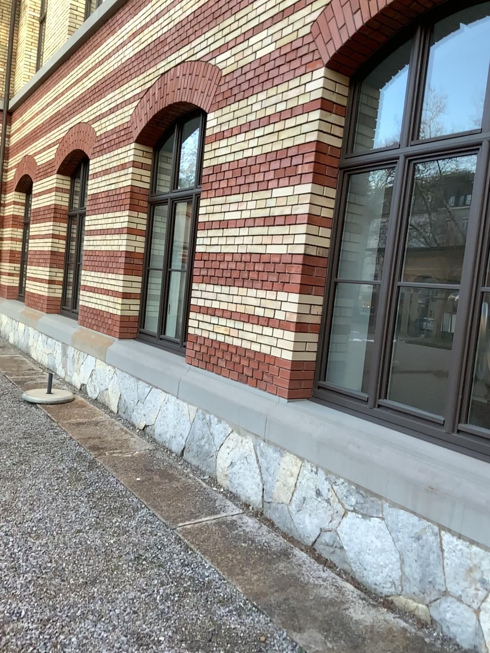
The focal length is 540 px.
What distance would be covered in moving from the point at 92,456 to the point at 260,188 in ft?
8.93

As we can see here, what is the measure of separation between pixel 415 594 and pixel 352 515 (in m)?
0.54

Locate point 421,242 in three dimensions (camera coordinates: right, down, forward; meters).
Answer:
(1.11, -0.48, 3.39)

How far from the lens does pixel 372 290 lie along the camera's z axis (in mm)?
4137

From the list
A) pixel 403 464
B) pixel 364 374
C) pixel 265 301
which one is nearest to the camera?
pixel 403 464

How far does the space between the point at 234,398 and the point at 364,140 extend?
7.39 ft

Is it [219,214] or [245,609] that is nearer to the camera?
[245,609]

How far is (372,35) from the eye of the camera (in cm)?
357

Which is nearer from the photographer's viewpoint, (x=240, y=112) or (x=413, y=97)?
(x=413, y=97)

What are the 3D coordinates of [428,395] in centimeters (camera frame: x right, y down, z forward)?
(108, 45, 317)

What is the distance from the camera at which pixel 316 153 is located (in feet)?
12.6

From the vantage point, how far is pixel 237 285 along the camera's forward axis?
447 cm

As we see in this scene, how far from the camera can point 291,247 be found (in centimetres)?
393

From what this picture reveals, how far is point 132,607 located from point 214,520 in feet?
3.63

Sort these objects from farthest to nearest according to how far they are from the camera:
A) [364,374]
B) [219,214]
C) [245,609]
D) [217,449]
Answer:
1. [219,214]
2. [217,449]
3. [364,374]
4. [245,609]

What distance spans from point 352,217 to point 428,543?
7.85ft

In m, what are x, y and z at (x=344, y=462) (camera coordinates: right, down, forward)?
(0.60, 0.86, 3.25)

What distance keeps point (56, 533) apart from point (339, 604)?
5.73 feet

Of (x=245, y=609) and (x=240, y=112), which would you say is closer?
(x=245, y=609)

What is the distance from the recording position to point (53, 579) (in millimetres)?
2840

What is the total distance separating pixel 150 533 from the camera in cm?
345

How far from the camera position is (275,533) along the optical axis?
12.0 feet

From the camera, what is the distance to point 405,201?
3439mm
